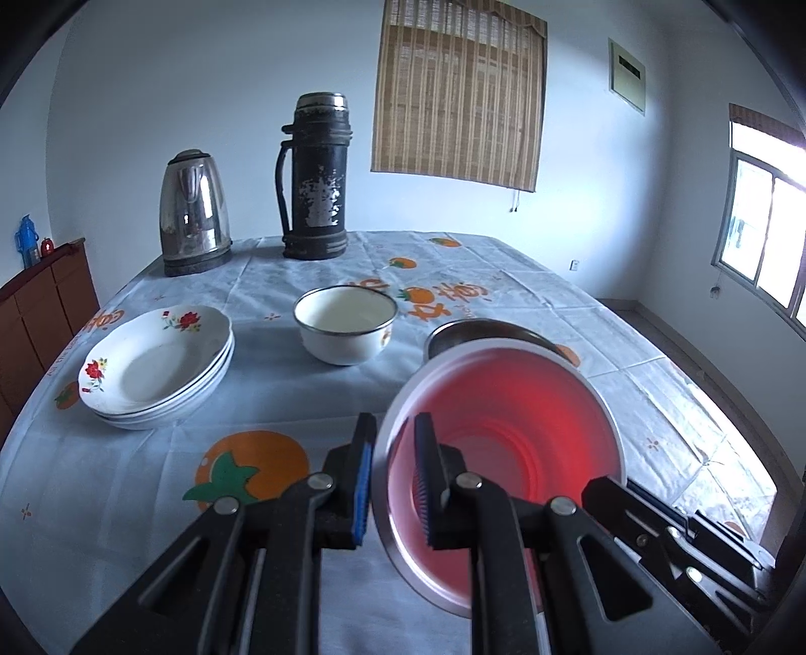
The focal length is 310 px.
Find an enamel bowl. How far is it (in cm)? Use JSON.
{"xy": [345, 323], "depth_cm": 35.0}
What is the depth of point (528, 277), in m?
0.58
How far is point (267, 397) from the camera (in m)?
0.26
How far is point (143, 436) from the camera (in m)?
0.19
